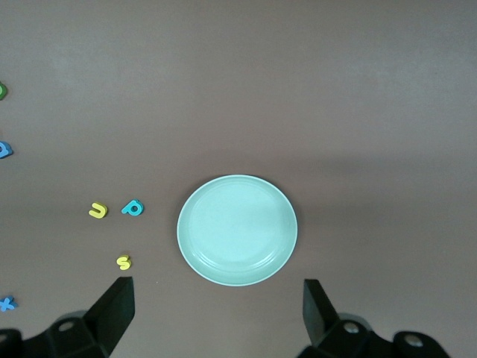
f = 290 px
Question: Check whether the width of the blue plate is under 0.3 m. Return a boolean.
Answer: True

